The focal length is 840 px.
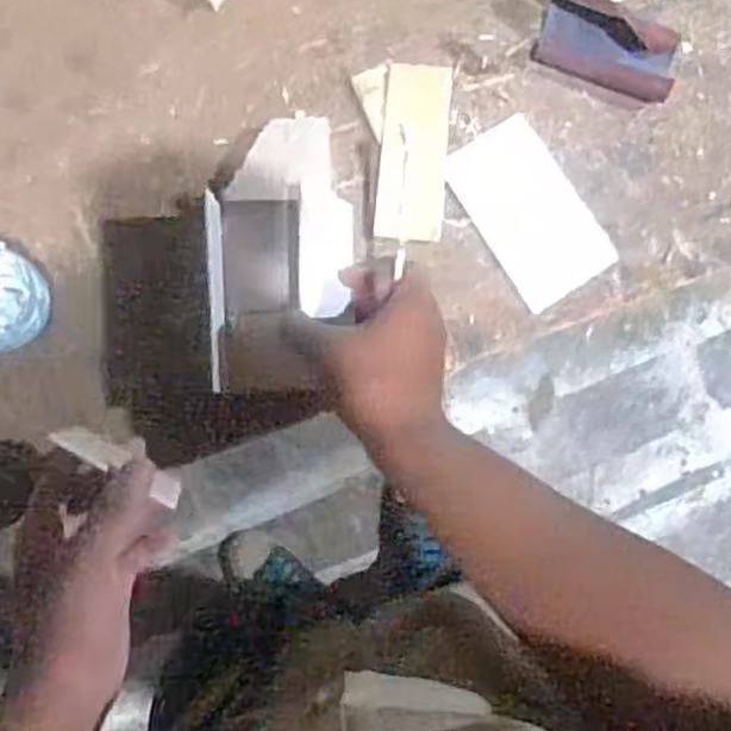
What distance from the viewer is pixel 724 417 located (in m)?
1.354

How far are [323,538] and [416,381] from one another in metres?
0.935

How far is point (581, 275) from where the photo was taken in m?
0.585

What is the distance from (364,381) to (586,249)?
0.221 metres

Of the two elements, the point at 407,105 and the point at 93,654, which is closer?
the point at 93,654

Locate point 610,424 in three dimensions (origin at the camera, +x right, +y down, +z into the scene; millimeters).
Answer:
(407, 95, 1364)

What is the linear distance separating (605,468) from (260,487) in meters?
0.556

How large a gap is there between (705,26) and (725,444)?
35.99 inches

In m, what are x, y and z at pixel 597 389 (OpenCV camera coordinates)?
(0.389, 0.038, 1.374)

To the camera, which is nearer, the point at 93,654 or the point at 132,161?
the point at 93,654

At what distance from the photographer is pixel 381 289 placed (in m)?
0.512

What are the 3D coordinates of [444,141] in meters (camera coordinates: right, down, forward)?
(0.058, -0.162, 0.591)

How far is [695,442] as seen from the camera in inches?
53.23

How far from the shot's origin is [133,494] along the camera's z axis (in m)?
0.441

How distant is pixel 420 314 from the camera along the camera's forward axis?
487 millimetres

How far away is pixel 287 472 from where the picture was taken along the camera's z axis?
135.4 centimetres

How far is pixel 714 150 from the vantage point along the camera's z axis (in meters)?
0.592

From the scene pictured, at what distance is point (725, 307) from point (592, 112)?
872 mm

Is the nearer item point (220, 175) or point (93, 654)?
point (93, 654)

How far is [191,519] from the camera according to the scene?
1.359 metres

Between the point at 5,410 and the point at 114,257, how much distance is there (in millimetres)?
126
